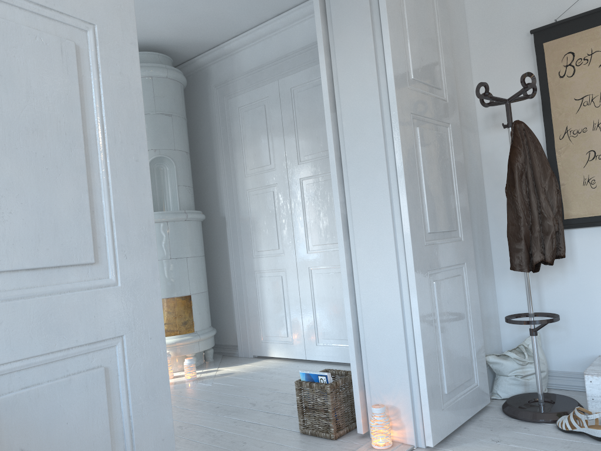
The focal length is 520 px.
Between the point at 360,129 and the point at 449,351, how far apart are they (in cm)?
111

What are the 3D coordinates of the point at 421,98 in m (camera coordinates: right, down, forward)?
(0.57, -0.65, 2.46)

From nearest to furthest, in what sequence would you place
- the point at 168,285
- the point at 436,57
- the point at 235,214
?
the point at 436,57
the point at 168,285
the point at 235,214

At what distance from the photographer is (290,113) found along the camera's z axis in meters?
4.22

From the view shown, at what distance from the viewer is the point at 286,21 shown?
418cm

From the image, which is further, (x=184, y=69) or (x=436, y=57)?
(x=184, y=69)

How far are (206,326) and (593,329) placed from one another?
2.95m

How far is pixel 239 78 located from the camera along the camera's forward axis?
4.58m

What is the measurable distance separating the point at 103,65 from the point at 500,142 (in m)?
2.52

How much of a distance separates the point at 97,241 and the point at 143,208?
0.50 feet

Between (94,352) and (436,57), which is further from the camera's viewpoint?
(436,57)

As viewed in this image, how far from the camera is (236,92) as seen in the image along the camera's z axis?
15.1 ft

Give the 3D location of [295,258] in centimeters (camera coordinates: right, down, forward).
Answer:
(-4, 19, 426)

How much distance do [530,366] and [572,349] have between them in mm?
297

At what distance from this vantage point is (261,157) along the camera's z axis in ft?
14.6

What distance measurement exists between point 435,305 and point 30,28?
6.29 feet

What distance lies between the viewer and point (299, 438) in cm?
255

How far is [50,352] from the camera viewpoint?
1031 millimetres

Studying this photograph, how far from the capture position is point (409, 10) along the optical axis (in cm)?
245

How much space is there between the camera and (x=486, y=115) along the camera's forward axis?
10.4 ft

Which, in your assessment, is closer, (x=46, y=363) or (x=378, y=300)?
(x=46, y=363)

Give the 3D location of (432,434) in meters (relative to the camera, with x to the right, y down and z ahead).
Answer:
(0.57, 0.86, 2.24)

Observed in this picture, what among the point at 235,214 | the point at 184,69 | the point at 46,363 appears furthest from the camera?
the point at 184,69
